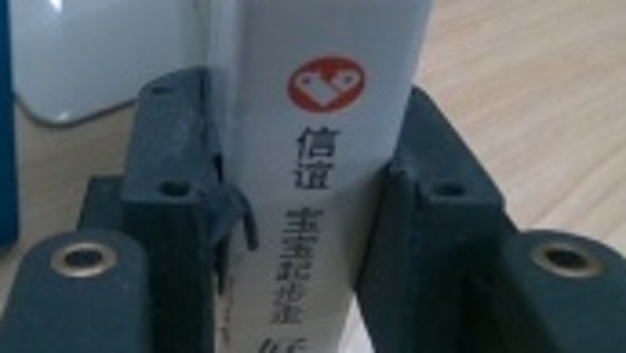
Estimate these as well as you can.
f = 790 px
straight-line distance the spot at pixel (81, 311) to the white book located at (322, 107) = 2.9 cm
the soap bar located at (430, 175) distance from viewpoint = Soap bar not found
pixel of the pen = Not in frame
